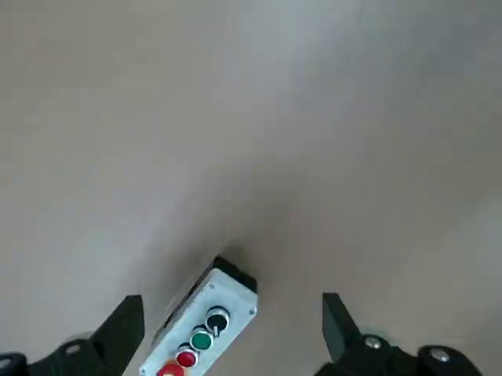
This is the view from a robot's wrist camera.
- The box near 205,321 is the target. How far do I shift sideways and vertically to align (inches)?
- That's 1.8 inches to the left and 4.8 inches down.
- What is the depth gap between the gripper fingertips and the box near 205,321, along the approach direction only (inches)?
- Around 7.3 inches to go.
